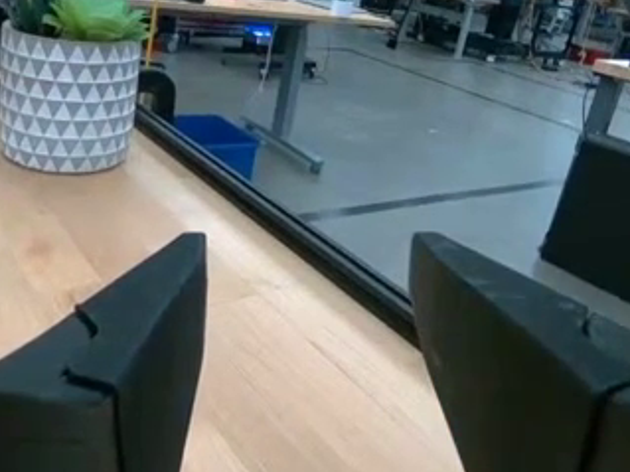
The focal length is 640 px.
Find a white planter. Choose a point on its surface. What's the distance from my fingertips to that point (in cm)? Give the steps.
Where the fingertips would meet: pixel (306, 257), depth: about 10.9 cm
White planter: pixel (68, 81), depth: about 56.3 cm
Ahead = object depth - fingertip depth = 56.3 - 10.9 = 45.4 cm
Right of the fingertips: about -16.5 cm
Down from the fingertips: about -7.7 cm
Straight-line distance = sqrt(ahead^2 + right^2 + down^2) = sqrt(45.4^2 + (-16.5)^2 + (-7.7)^2) = 48.9 cm
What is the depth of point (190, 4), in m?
2.417
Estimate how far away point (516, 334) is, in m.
0.072
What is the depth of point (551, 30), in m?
5.100
